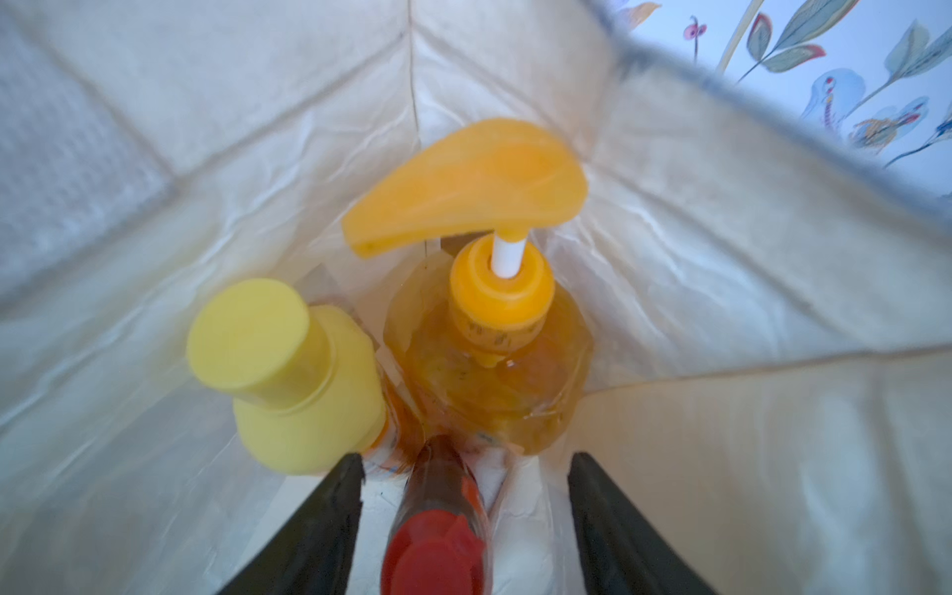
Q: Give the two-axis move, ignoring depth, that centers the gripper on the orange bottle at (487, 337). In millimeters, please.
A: Right 7 mm, up 26 mm.
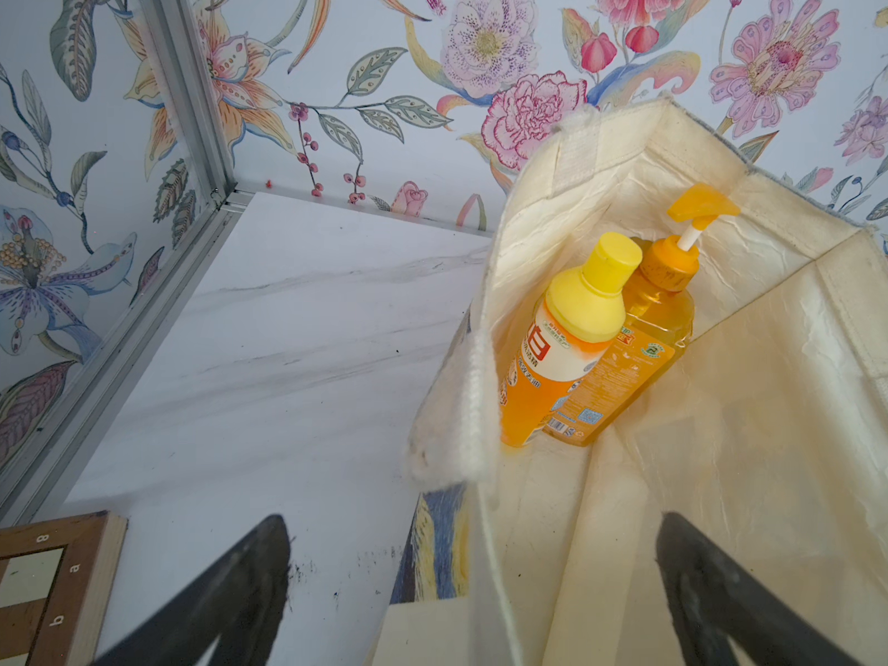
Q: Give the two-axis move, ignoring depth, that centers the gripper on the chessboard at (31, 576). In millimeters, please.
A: Left 274 mm, down 146 mm.
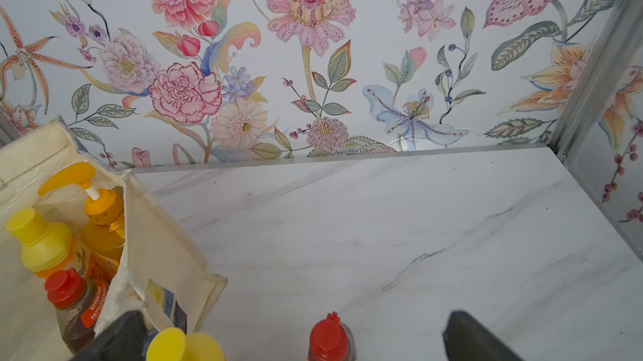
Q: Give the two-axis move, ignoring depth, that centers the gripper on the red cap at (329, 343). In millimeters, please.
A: Right 26 mm, down 135 mm.
